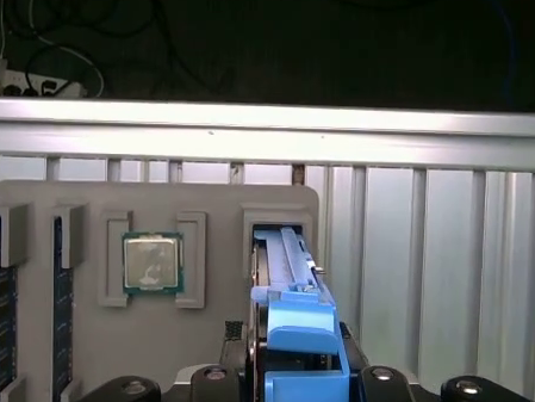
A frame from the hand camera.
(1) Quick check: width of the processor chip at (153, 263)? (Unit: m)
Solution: 0.04 m
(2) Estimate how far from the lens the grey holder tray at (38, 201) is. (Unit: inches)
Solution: 12 in
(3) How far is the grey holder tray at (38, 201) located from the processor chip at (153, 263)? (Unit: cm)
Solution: 8 cm
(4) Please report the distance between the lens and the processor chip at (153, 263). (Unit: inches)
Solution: 11 in
